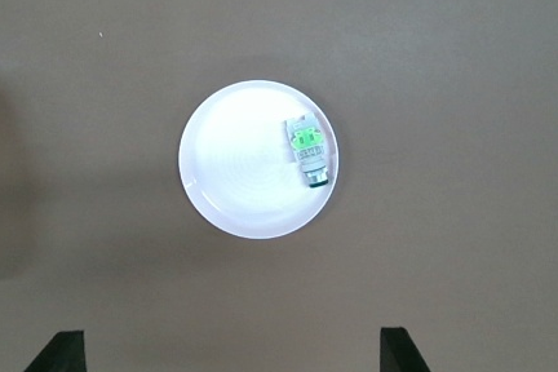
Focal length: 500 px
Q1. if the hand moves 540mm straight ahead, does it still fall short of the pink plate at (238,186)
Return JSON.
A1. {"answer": false}

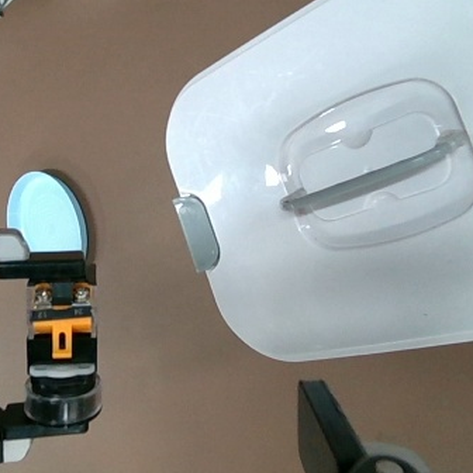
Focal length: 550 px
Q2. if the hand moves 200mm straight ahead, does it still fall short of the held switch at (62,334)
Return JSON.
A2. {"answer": false}

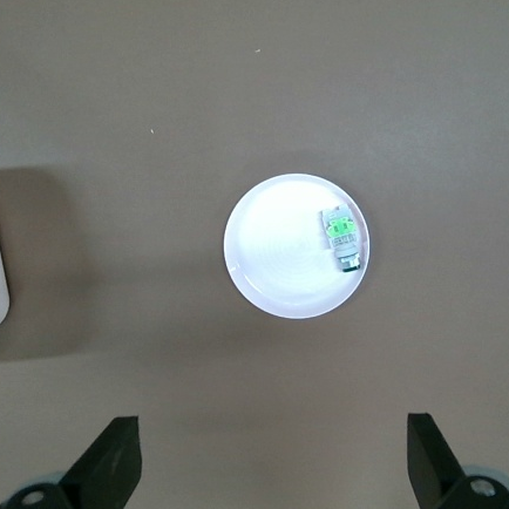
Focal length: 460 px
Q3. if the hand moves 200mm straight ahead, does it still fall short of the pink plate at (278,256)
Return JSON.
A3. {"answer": true}

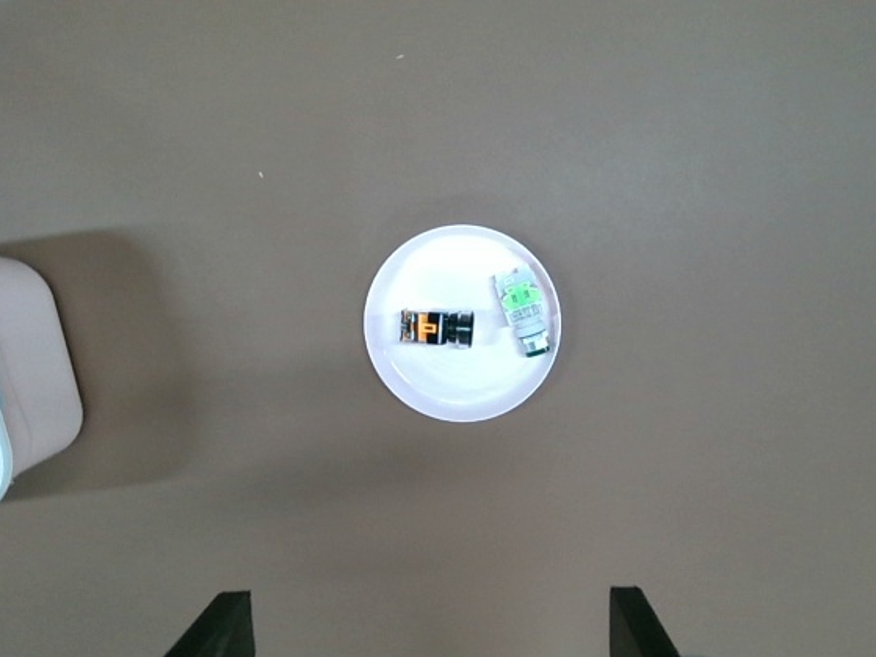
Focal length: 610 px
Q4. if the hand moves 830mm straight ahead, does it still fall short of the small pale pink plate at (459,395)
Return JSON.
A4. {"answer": false}

